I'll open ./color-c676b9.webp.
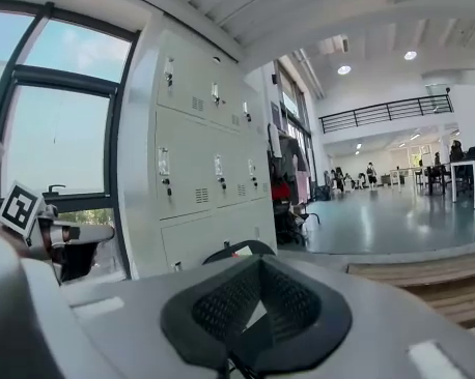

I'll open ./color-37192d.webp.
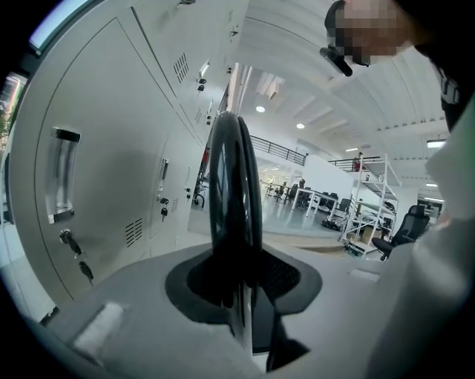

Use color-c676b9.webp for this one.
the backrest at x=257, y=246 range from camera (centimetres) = 75.0
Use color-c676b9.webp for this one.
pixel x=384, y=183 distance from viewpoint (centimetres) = 446.2
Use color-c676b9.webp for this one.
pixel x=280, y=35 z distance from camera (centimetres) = 129.7
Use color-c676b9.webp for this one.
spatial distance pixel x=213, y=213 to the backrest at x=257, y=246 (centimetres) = 26.8
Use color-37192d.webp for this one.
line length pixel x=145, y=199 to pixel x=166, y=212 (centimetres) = 9.0
